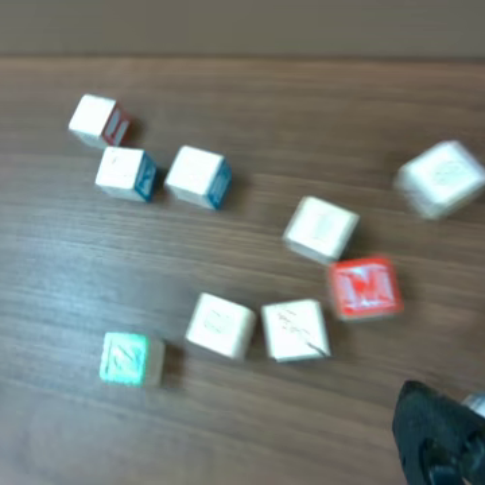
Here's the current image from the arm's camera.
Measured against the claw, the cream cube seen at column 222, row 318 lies right.
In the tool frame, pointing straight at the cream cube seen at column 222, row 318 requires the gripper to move down.
